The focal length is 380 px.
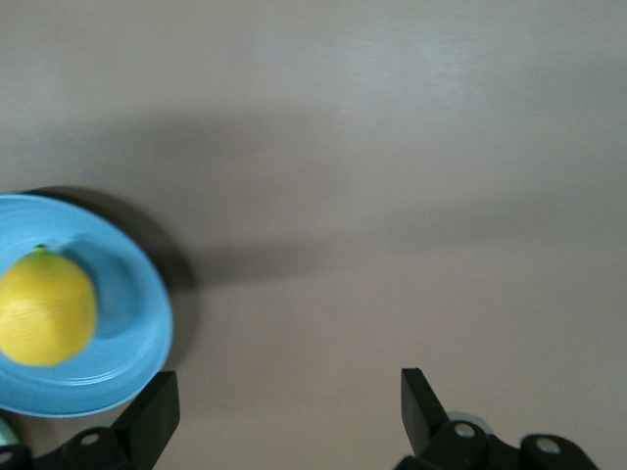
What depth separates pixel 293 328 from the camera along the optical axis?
1.125 ft

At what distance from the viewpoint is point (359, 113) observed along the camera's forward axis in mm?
285

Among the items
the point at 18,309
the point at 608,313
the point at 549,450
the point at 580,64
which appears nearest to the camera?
the point at 549,450

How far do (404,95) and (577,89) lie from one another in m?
0.135

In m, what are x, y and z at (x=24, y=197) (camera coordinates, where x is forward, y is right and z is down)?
(0.267, -0.208, -0.028)

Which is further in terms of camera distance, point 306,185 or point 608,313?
point 608,313

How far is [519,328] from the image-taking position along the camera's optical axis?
357 millimetres

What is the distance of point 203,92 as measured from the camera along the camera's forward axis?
0.899 feet

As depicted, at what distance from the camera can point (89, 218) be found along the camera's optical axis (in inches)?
11.01

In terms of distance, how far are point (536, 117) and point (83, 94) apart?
34.0 centimetres

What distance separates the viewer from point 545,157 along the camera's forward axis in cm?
30.4

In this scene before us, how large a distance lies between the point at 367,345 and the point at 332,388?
58 millimetres

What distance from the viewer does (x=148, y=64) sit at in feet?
0.872

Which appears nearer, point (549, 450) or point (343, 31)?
point (549, 450)

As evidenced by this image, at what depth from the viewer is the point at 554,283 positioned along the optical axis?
34.3 cm

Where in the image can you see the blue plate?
(127, 323)

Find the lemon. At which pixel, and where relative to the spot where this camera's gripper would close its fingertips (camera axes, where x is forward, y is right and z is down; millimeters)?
[44, 308], offset (94, -175, -10)

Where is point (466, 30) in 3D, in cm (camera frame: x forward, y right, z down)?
(27.0, 10.9, -14.8)

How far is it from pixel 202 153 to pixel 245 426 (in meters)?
0.269
